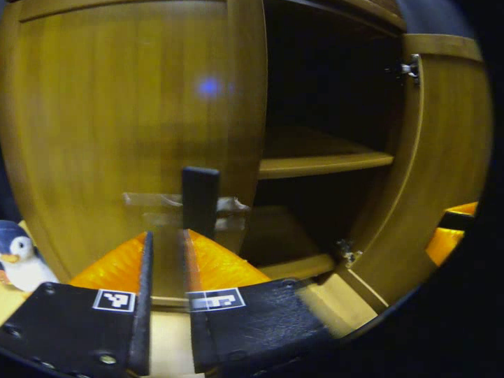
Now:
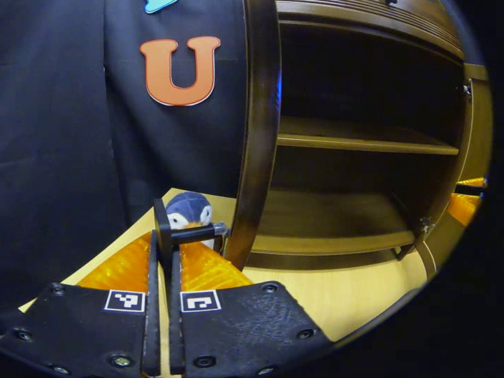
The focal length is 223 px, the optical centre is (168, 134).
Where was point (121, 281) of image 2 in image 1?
on the gripper
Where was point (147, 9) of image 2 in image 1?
hidden
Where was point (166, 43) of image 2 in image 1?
hidden
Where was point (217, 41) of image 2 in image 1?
hidden
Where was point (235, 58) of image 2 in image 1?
hidden
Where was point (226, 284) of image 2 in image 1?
on the gripper
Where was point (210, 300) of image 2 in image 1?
on the gripper
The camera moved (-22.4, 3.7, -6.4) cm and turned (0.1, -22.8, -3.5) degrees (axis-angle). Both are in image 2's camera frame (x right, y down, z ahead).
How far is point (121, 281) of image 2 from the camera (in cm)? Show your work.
Match in image 1: it moves with the camera, so can't triangulate
Depth by eye ≈ 7.7 cm
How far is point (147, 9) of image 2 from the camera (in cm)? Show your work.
Match in image 1: hidden, so can't triangulate
Depth by eye ≈ 80.5 cm
